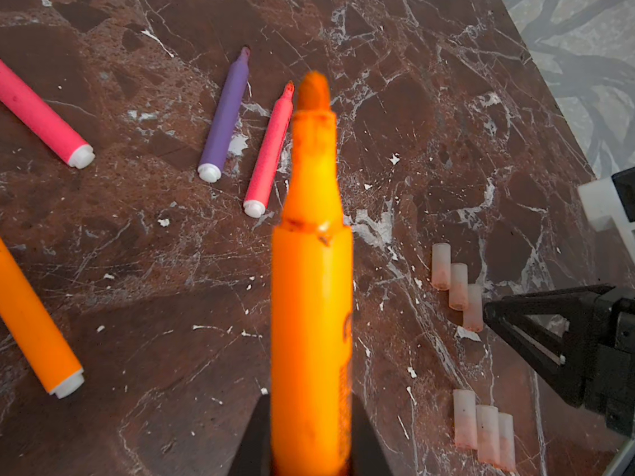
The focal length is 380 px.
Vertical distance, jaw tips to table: 5.4 inches
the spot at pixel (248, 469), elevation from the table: 6.4 inches
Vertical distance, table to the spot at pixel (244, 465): 6.4 inches
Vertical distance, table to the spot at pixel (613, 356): 4.4 inches
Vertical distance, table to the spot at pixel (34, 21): 0.0 inches
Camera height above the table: 9.1 inches
